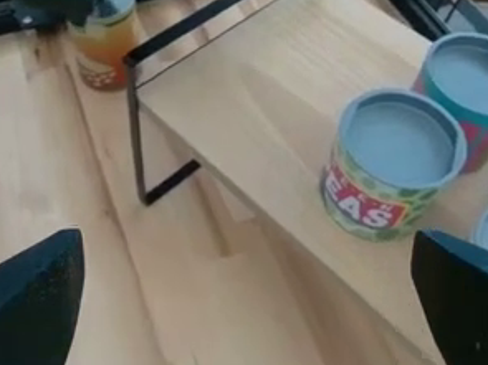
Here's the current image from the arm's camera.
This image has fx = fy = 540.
**Question:** In pixel coordinates, is x of the orange-printed can near x=105, y=38 minus x of the grey-topped can near x=399, y=151 negative or positive?
**Answer:** negative

**Question:** If the orange-printed can near x=105, y=38 were mistakenly moved to exactly where the grey-topped can near x=399, y=151 is, would it shift to the left or right?
**Answer:** right

**Question:** Suppose one were moved onto the camera's line of sight to the other, both keeping their distances. Which of the orange-printed can near x=105, y=38 or the grey-topped can near x=399, y=151 would be blocked?
**Answer:** the orange-printed can

**Question:** If the camera's view of one object were obstructed by the other after lining them up, which would be doing the obstructing, the orange-printed can near x=105, y=38 or the grey-topped can near x=399, y=151?
**Answer:** the grey-topped can

